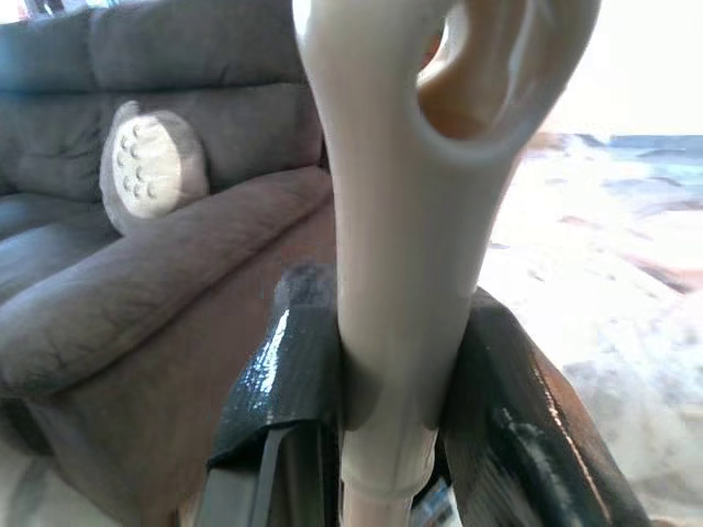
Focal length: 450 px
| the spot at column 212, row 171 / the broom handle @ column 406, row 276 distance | 38.3 inches |
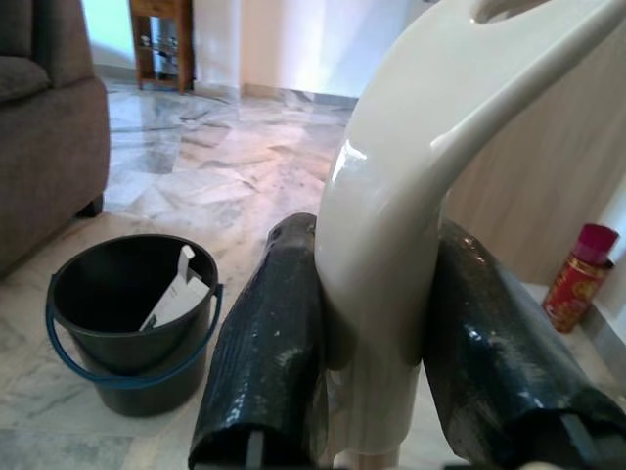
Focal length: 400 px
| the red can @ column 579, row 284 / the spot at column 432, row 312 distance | 45.7 inches |
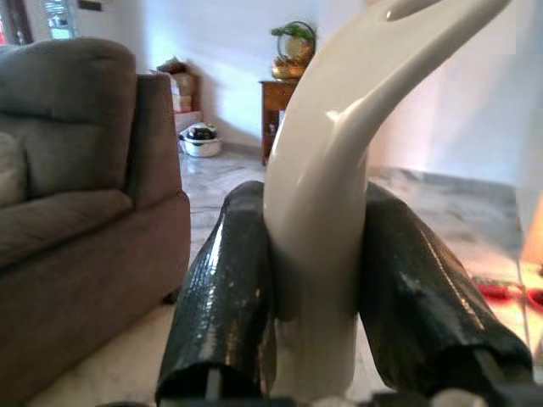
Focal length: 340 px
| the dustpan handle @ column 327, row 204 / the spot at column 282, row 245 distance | 0.5 inches |
